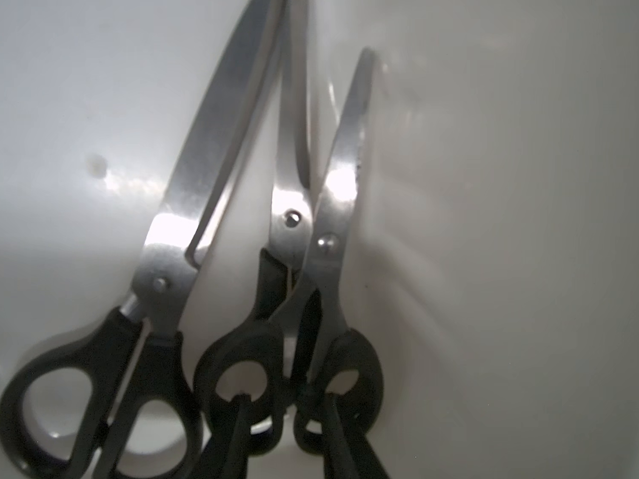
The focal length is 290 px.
To line the gripper up with the black scissors at [186, 221], it needs to move 3.0 cm to the left.
Aiming the end effector at the black scissors at [186, 221] requires, in the camera image, a move up.
Moving straight along its axis, the tool tip reaches the level of the black scissors at [186, 221] after 1.7 cm.
